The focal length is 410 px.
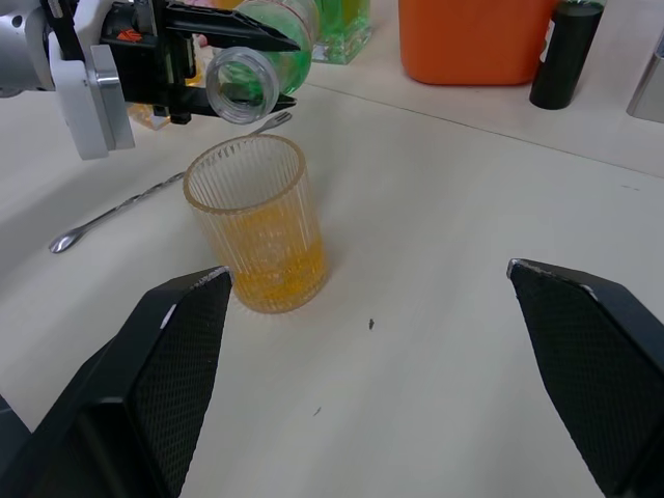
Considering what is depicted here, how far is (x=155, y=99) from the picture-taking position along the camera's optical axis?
0.24 m

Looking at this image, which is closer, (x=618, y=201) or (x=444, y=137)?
(x=618, y=201)

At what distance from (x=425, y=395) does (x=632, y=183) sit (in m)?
0.24

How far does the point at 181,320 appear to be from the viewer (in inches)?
2.84

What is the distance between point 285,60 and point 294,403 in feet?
0.67

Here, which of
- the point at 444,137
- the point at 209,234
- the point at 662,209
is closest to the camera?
the point at 209,234

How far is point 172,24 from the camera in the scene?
224 mm

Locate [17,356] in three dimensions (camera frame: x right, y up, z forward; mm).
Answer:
(-207, -73, 267)

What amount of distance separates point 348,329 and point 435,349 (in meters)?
0.05

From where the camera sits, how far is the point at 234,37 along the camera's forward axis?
0.23 m

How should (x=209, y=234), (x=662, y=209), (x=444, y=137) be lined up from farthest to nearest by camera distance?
(x=444, y=137), (x=662, y=209), (x=209, y=234)

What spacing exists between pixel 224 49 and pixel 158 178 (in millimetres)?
183

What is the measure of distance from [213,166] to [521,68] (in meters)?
0.33

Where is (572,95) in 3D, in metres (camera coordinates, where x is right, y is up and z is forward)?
(0.229, 0.142, 0.381)

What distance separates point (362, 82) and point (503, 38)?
154mm

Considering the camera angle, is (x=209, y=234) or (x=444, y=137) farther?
(x=444, y=137)

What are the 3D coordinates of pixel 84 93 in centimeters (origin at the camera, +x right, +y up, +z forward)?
(-11.5, 7.1, 18.9)

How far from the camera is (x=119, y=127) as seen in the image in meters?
0.21

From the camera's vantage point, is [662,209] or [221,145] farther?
[662,209]

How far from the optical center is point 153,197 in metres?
0.36

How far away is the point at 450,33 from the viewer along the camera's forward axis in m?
0.39

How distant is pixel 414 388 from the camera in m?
0.23

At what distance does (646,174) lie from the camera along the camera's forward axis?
31.4 centimetres
